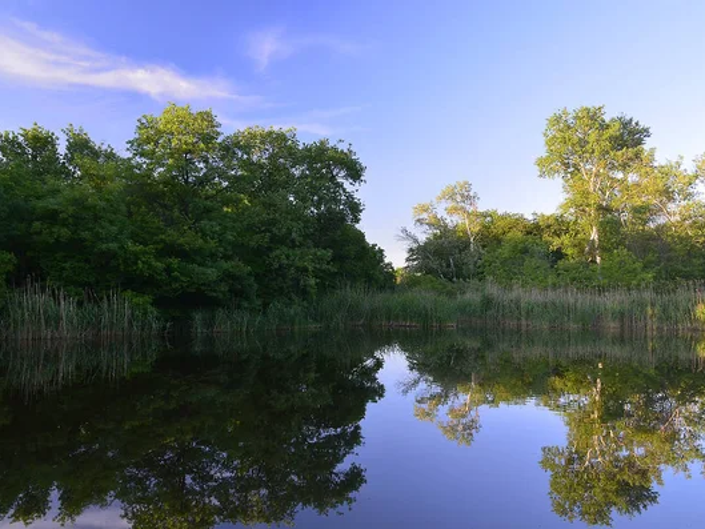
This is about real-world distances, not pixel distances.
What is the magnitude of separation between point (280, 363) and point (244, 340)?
5782mm

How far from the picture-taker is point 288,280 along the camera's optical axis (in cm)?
2103

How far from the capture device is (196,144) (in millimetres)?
20040

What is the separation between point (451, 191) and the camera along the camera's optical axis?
41.6 metres

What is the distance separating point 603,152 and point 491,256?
30.1 feet

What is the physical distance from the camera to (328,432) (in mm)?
5272

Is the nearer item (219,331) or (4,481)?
(4,481)

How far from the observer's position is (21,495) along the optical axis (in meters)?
3.52

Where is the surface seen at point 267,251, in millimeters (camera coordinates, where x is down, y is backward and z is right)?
(-549, -21688, -3528)

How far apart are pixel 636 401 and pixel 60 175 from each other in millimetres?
22443

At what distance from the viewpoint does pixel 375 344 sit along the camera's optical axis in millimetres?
15234

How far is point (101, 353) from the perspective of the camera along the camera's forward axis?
37.5 feet

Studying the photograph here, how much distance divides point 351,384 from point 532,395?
2.63m

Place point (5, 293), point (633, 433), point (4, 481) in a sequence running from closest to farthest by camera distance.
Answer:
point (4, 481) < point (633, 433) < point (5, 293)

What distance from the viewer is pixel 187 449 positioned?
14.9ft

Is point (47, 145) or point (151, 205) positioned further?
point (47, 145)

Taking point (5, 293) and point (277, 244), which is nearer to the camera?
point (5, 293)

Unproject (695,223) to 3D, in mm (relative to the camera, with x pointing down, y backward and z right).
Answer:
(-2373, -31040, 19665)

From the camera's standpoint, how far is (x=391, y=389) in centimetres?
782

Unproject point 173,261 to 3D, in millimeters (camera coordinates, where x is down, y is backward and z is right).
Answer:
(-85, -16734, -5728)

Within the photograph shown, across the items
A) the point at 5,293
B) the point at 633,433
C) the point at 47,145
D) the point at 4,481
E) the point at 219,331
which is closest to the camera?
the point at 4,481

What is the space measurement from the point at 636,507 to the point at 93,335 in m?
14.2

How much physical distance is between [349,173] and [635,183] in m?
17.2
